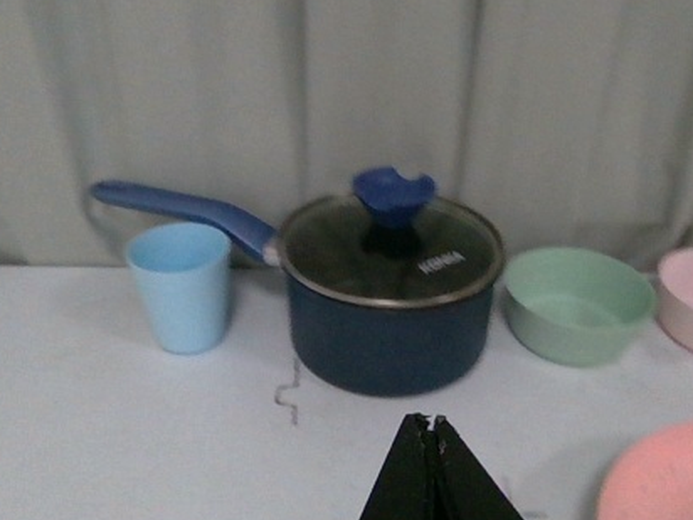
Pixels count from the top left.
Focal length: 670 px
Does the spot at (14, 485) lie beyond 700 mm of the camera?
No.
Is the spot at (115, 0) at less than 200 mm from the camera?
No.
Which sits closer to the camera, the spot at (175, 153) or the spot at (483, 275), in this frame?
The spot at (483, 275).
